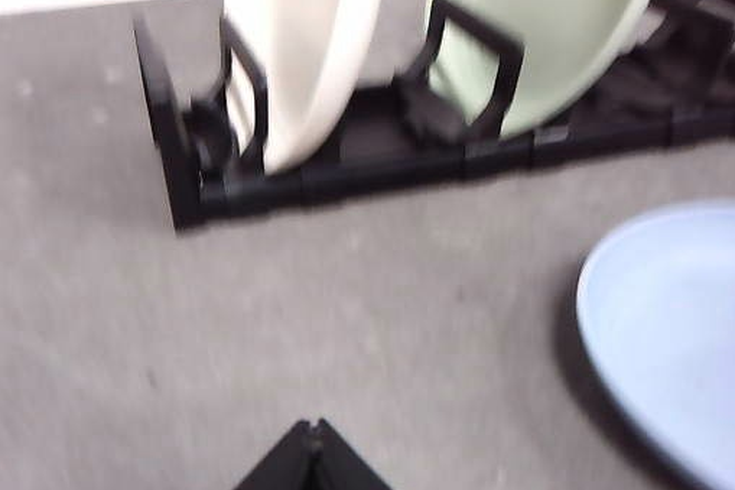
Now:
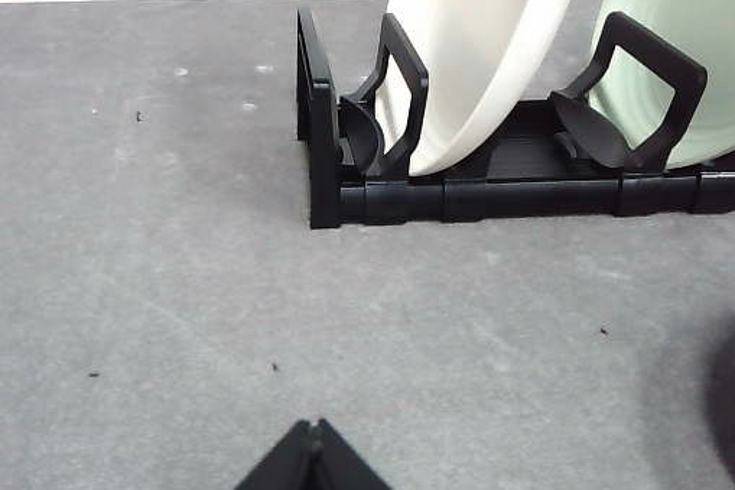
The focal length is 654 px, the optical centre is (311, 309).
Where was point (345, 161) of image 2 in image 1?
[203, 164]
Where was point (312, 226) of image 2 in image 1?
[177, 232]
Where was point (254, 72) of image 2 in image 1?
[103, 82]
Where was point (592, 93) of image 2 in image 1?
[432, 70]
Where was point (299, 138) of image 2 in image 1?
[155, 144]
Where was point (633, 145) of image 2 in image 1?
[469, 120]
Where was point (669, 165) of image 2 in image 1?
[503, 136]
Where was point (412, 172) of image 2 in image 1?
[267, 170]
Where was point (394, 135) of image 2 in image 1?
[249, 133]
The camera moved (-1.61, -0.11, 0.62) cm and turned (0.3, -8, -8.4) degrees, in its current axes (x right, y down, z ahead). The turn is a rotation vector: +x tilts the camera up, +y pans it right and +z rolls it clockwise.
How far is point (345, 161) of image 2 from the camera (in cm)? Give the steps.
Match in image 1: (203, 164)
Lens distortion: small
With the camera's turn undone = (203, 164) rotated by (-0.3, 8, 8.4) degrees = (317, 162)
Shift in x = 317 - 345 = -28 px
Pixels from centre = 317 - 311 = 6 px
Depth = (focal length * move right - pixels from centre * move ahead) / shift = (654 * (-1.61) - 6 * 0.62) / (-28) = (-1052.94 - 3.72) / (-28) = -1056.66 / (-28) = 37.7 cm
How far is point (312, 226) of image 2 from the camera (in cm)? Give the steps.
Match in image 1: (177, 232)
Lens distortion: small
With the camera's turn undone = (177, 232) rotated by (-0.3, 8, 8.4) degrees = (282, 225)
Shift in x = 282 - 312 = -30 px
Pixels from centre = 282 - 311 = -29 px
Depth = (focal length * move right - pixels from centre * move ahead) / shift = (654 * (-1.61) - (-29) * 0.62) / (-30) = (-1052.94 - (-17.98)) / (-30) = -1034.96 / (-30) = 34.5 cm
